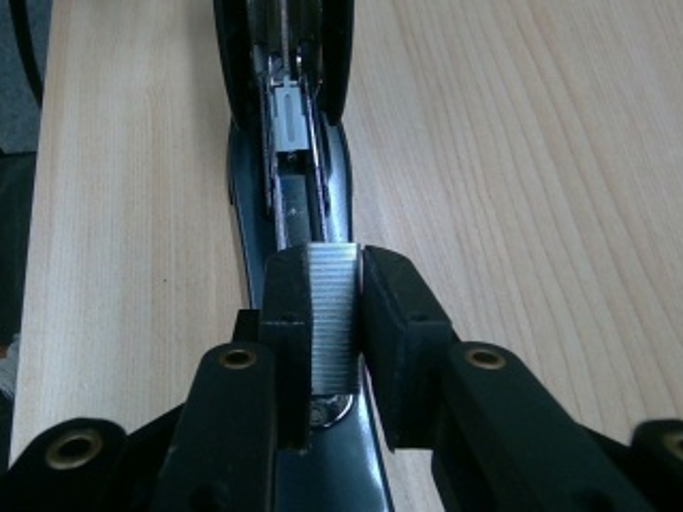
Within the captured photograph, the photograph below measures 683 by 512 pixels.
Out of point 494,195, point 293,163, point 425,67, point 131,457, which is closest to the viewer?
point 131,457

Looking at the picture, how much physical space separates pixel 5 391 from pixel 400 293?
0.25 meters

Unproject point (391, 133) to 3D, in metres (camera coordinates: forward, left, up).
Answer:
(0.222, -0.023, 0.058)

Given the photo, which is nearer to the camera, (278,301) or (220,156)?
(278,301)

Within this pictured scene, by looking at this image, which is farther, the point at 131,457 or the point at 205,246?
the point at 205,246

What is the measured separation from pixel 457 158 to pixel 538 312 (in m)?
0.08

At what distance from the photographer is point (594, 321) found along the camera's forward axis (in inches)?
7.76

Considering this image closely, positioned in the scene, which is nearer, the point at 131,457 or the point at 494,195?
the point at 131,457

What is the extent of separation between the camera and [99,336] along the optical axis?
0.571ft

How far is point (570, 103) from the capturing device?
0.780 feet

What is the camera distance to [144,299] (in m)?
0.18

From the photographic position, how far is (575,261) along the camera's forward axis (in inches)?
8.12

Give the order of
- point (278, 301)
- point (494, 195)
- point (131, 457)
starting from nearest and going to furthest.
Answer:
point (131, 457)
point (278, 301)
point (494, 195)

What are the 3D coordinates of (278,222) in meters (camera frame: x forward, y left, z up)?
(0.157, 0.022, 0.011)

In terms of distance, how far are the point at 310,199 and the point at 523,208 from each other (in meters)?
0.10

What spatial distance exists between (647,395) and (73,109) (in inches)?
10.83

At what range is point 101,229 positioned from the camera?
7.48 inches

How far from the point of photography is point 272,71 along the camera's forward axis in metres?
0.17

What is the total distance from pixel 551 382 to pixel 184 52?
225 mm

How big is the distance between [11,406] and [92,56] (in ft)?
0.62

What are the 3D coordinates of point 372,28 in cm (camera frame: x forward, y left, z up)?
(24.5, -1.6, 11.9)

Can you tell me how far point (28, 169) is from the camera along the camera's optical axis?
305mm

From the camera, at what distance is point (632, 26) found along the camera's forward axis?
26.0 centimetres
